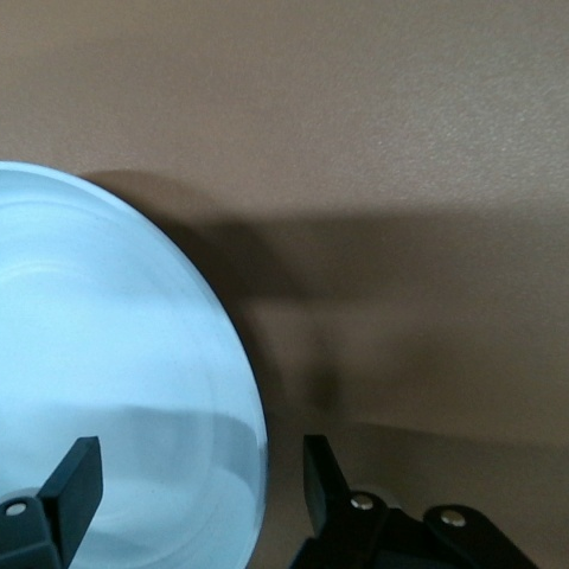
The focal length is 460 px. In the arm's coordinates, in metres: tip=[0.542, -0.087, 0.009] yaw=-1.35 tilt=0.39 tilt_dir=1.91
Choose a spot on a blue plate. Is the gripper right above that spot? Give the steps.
Blue plate: at (39, 368)
Where the gripper would land: (215, 436)
Gap right in the picture ≈ -0.084 m
Gap up in the picture ≈ 0.018 m
Picture right, in the arm's axes = (cos(yaw), sin(yaw)) = (cos(-1.35), sin(-1.35)) = (0.219, -0.976)
Picture up, in the arm's axes = (-sin(yaw), cos(yaw)) = (0.976, 0.219)
Move = gap right × picture right + gap up × picture up = -0.084 × (0.219, -0.976) + 0.018 × (0.976, 0.219) = (-0.001, 0.086) m
Goal = tip + move = (0.542, -0.087) + (-0.001, 0.086) = (0.541, -0.001) m
Distance to move = √((-0.001)² + 0.086²) = 0.086 m
Lined up (within 0.02 m)? 0.086 ≥ 0.02, so no
